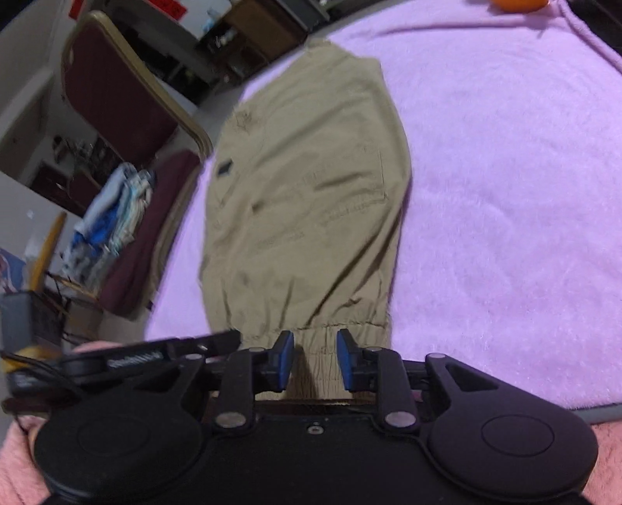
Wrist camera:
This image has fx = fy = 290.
Operator: How far is the maroon chair located at (128, 117) from where the picture was taken (meters)? Use a full sentence.
Robot: The maroon chair located at (128, 117) has a depth from the camera of 0.512 m.
Operator: How far is the spot at pixel (142, 291) from where the picture was taken (meters)? Use a full sentence.
Robot: The spot at pixel (142, 291) has a depth from the camera of 0.431 m.
Operator: How far is the spot at pixel (435, 258) from where the picture was taken (meters)? Use a full sentence.
Robot: The spot at pixel (435, 258) has a depth from the camera of 0.164 m.
Operator: How far is the spot at pixel (472, 133) from where the picture was taken (meters)? Use a full sentence.
Robot: The spot at pixel (472, 133) has a depth from the camera of 0.177 m.
Operator: How far is the spot at pixel (460, 230) from where the picture was taken (meters)? Use a full sentence.
Robot: The spot at pixel (460, 230) has a depth from the camera of 0.160 m.
Operator: How far is the spot at pixel (248, 68) from where the picture was taken (meters)? Use a full sentence.
Robot: The spot at pixel (248, 68) has a depth from the camera of 1.958 m.
